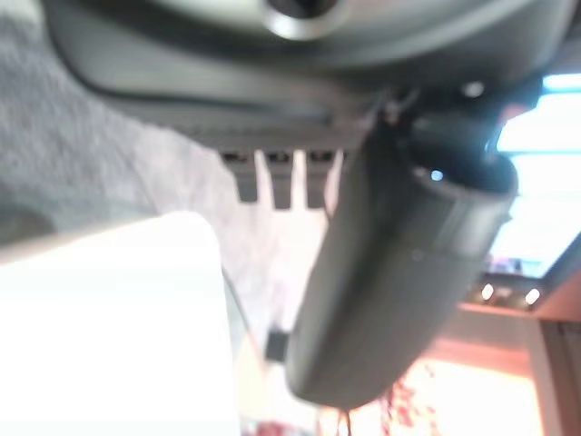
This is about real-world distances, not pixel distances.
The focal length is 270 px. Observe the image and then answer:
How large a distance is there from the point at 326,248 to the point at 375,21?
1.97 inches

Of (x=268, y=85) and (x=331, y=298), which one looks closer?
(x=268, y=85)

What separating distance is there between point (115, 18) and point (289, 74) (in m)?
0.025

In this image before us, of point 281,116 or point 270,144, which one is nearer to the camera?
point 281,116

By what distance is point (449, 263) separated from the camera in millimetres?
55

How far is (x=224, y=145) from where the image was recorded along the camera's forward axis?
0.246ft

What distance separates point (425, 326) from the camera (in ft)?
0.217

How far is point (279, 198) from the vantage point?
0.167m

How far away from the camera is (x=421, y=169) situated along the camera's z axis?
0.049m

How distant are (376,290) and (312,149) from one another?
1.69 inches

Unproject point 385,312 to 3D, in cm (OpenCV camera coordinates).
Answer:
(1.9, 1.9, 6.3)

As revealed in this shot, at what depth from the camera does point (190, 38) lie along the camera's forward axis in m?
0.040

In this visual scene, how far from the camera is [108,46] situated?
0.135 feet

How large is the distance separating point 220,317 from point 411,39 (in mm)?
352

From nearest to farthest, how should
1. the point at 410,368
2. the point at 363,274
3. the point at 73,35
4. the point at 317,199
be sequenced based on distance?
the point at 73,35 < the point at 363,274 < the point at 410,368 < the point at 317,199

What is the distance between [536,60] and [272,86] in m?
0.041

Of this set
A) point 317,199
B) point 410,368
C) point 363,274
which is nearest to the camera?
point 363,274

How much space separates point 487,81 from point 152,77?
0.181 feet

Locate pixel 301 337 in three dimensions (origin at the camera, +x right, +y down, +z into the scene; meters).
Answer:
(-0.001, 0.034, 0.087)

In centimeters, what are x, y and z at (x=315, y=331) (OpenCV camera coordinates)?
(0.3, 2.9, 7.8)

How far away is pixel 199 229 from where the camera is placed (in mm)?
287

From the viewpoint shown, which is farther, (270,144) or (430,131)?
(270,144)

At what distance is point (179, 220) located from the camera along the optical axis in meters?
0.249
